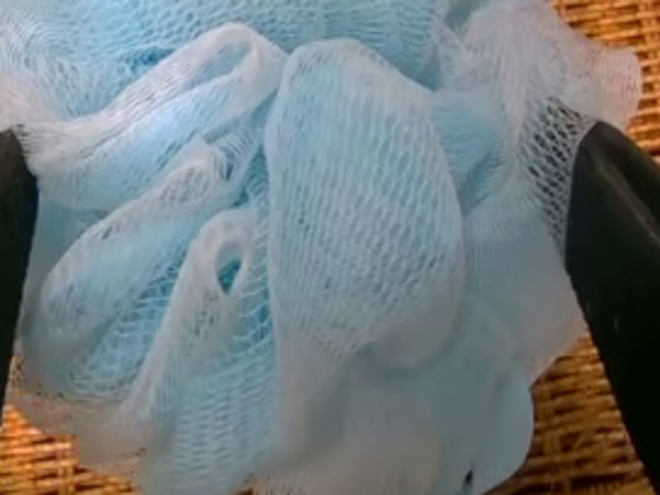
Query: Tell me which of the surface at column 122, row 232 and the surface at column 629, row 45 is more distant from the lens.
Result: The surface at column 629, row 45
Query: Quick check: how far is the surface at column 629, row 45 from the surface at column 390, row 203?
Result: 19.0 cm
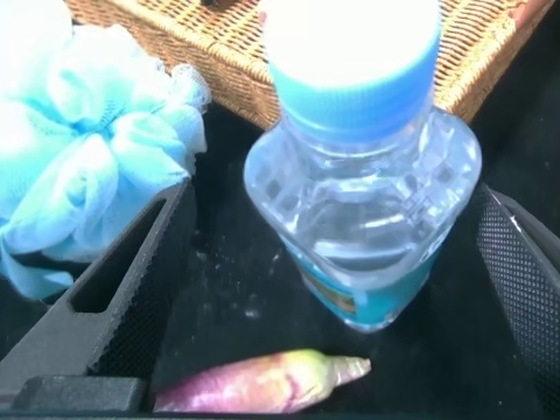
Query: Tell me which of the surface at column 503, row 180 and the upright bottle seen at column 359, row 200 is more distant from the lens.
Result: The surface at column 503, row 180
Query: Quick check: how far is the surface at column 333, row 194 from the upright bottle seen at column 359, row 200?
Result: 0.7 cm
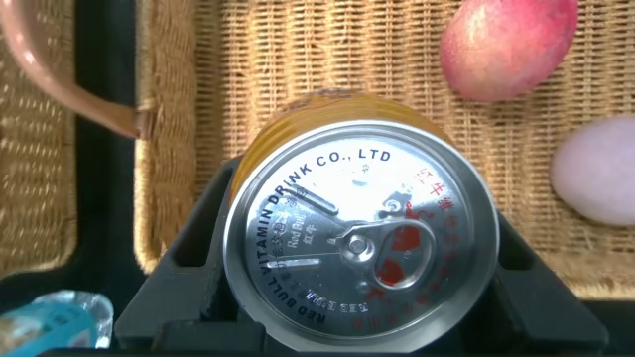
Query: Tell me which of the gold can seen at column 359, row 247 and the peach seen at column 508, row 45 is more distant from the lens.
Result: The peach
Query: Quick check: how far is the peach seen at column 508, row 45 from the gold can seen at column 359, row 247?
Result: 16.0 cm
